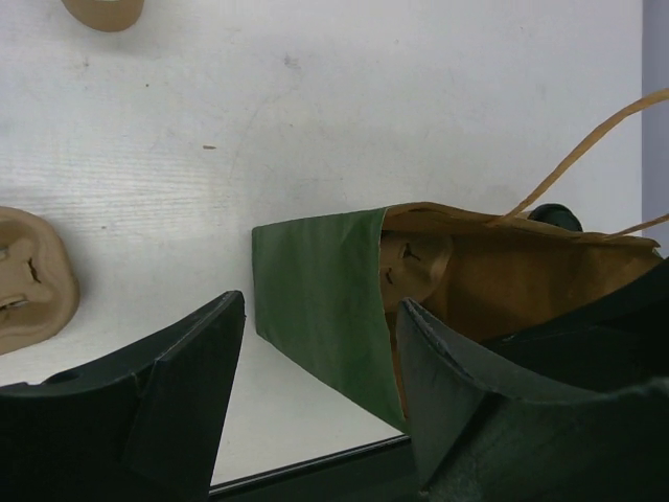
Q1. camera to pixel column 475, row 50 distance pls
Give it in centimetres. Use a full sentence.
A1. The estimated depth of pixel column 475, row 50 from the camera is 53.6 cm.

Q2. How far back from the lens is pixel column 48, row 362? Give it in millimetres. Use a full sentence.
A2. The distance between the lens and pixel column 48, row 362 is 358 mm.

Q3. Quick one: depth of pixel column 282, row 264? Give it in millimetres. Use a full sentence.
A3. The distance between the lens and pixel column 282, row 264 is 321 mm.

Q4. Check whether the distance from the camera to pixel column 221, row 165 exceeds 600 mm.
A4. Nope.

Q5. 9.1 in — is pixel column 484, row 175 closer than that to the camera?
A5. Nope.

